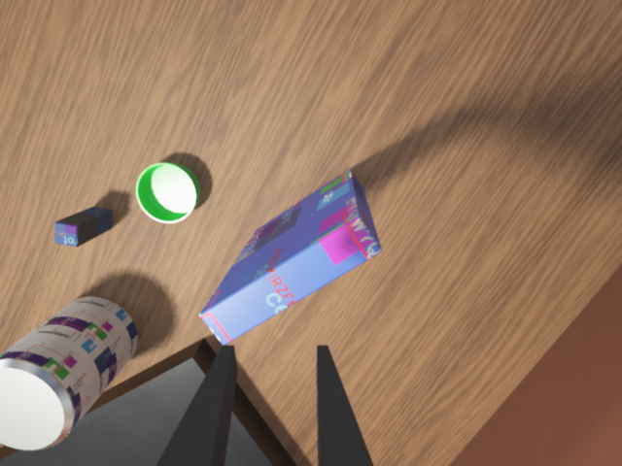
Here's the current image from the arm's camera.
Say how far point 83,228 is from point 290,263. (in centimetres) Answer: 20
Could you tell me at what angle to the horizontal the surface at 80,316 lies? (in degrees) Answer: 90
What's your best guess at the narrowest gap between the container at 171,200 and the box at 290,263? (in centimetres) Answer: 5
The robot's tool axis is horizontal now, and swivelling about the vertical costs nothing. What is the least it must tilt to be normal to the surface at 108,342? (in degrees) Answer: 0
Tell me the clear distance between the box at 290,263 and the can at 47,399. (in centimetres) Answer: 14
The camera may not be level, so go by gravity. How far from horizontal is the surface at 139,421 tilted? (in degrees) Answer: 0
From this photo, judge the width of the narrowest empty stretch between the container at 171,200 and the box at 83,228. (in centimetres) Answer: 3
